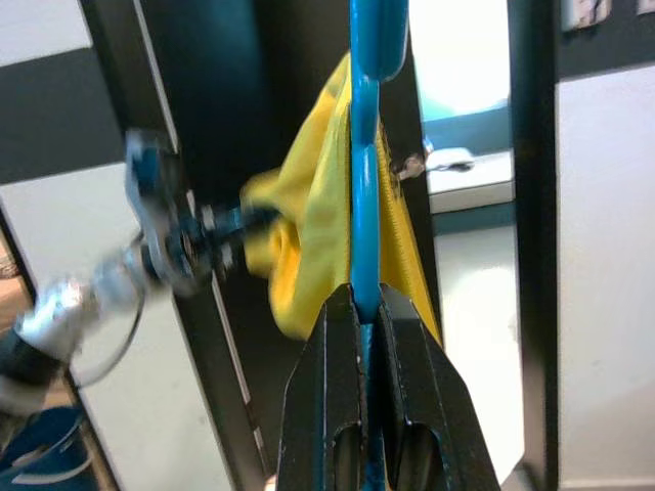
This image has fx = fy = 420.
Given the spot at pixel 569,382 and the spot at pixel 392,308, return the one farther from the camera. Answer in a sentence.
In terms of distance to the camera, between the spot at pixel 569,382 and the spot at pixel 392,308 the larger belongs to the spot at pixel 569,382.

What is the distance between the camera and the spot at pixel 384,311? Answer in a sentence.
From the lens, the spot at pixel 384,311 is about 8.6 cm away.

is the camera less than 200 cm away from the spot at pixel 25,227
Yep

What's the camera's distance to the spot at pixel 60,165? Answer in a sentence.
The camera's distance to the spot at pixel 60,165 comes out to 85.6 cm.

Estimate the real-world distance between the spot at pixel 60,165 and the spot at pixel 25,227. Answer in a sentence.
The spot at pixel 60,165 and the spot at pixel 25,227 are 18.2 cm apart.

